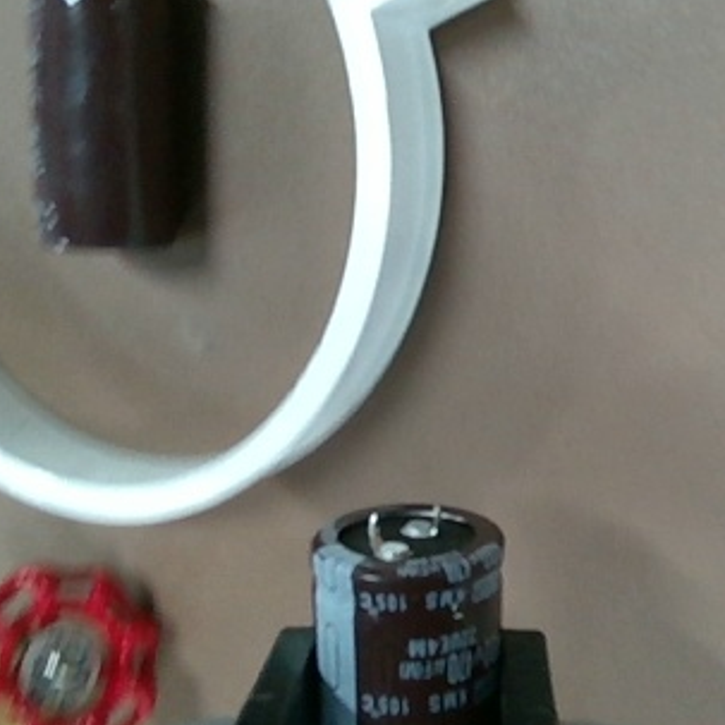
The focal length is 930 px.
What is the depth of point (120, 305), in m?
0.234
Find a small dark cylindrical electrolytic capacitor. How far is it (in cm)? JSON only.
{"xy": [407, 575], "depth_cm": 13.6}
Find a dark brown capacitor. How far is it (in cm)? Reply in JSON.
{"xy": [111, 185], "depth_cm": 20.1}
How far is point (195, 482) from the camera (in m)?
0.208
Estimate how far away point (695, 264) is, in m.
0.181
